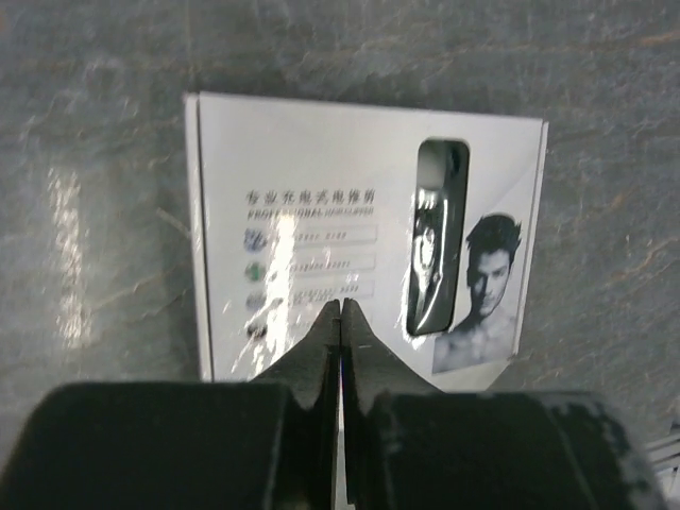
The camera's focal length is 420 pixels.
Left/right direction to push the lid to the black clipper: right.
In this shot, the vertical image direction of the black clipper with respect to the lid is down.
